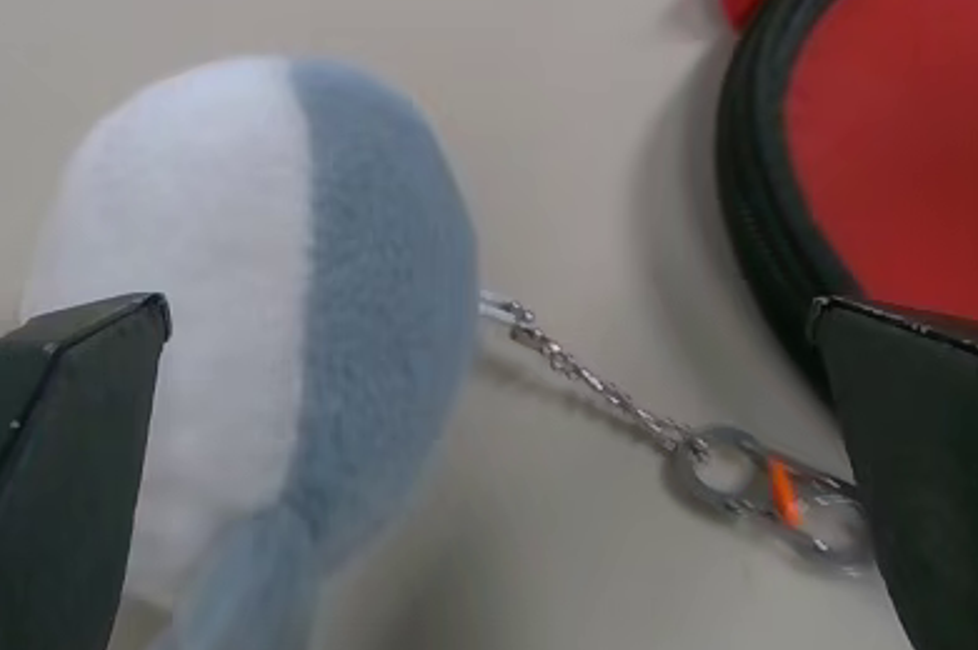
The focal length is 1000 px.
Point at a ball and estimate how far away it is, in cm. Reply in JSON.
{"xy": [251, 291], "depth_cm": 12.3}
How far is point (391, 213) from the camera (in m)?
0.13
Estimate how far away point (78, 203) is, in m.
0.14
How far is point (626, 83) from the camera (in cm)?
21.1
